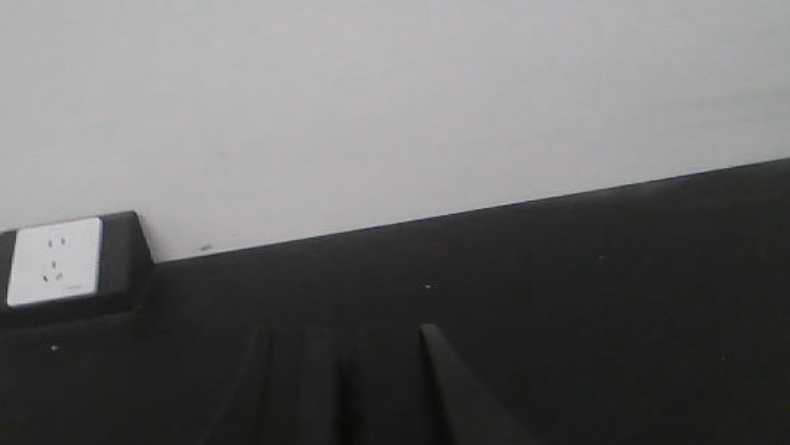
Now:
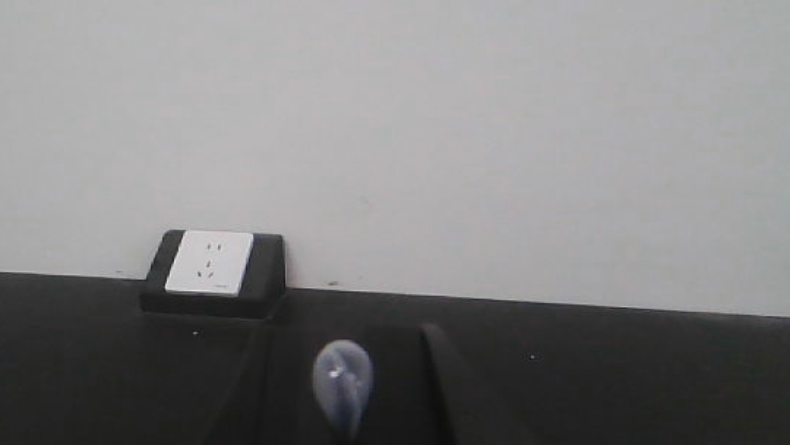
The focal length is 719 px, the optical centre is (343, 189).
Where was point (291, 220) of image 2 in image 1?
[141, 190]
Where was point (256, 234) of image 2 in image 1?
[104, 217]
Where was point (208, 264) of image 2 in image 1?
[53, 264]
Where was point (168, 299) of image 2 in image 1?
[16, 314]
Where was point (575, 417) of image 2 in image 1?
[484, 352]
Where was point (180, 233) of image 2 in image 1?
[12, 234]
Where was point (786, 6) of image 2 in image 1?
out of view
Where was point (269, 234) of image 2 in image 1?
[120, 213]
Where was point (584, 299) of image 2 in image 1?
[472, 206]
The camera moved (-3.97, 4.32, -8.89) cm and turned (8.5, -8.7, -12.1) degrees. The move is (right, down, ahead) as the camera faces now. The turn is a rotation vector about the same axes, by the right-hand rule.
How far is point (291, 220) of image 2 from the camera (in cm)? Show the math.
Match in image 1: (141, 190)
Lens distortion: small
Without the rotation = (141, 190) rotated by (-8.5, 8.7, 12.1) degrees = (246, 265)
Parallax in x = 246 - 291 = -45 px
Pixels from centre = 246 - 343 = -97 px
Depth = (focal length * move right - pixels from centre * move ahead) / parallax = (719 * (-3.97) - (-97) * (-8.89)) / (-45) = (-2854.43 - 862.33) / (-45) = -3716.76 / (-45) = 82.6 cm
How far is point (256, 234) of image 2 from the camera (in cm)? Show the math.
Match in image 1: (104, 217)
Lens distortion: small
Without the rotation = (104, 217) rotated by (-8.5, 8.7, 12.1) degrees = (206, 283)
Parallax in x = 206 - 256 = -50 px
Pixels from centre = 206 - 343 = -137 px
Depth = (focal length * move right - pixels from centre * move ahead) / parallax = (719 * (-3.97) - (-137) * (-8.89)) / (-50) = (-2854.43 - 1217.93) / (-50) = -4072.36 / (-50) = 81.4 cm
